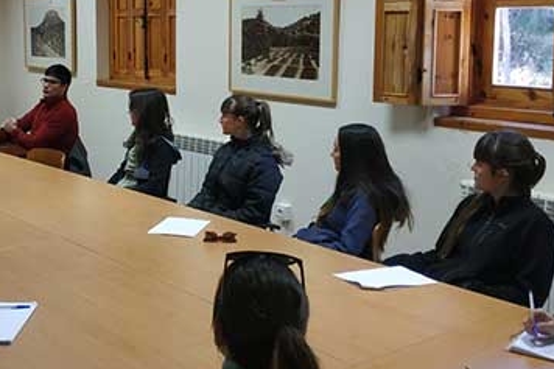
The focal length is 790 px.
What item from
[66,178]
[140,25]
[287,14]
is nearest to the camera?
[66,178]

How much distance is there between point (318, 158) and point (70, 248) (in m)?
2.41

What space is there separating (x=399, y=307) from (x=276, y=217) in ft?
9.51

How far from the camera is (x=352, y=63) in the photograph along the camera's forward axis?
4760 mm

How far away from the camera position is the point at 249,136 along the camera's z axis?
12.7ft

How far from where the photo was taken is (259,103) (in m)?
3.88

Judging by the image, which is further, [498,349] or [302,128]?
[302,128]

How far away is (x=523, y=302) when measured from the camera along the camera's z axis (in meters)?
2.72

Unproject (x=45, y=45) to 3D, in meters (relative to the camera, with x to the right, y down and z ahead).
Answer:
(-2.18, -1.31, 7.22)

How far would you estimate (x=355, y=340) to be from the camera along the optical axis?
214 centimetres

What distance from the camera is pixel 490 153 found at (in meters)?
2.78

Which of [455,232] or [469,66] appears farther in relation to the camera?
[469,66]

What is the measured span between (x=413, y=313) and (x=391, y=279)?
0.30m

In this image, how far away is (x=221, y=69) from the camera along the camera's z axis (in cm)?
560

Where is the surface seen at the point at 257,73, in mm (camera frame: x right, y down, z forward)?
(-132, -745, 5323)

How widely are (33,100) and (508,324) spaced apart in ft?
20.0

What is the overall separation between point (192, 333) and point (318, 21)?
312 centimetres

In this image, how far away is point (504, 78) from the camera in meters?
4.39

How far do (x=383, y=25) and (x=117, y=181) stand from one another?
1795 millimetres

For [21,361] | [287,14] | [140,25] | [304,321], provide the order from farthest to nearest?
1. [140,25]
2. [287,14]
3. [21,361]
4. [304,321]

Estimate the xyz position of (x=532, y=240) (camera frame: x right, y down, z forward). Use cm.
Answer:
(81, 17, 270)

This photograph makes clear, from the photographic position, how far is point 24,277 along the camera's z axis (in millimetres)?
2531
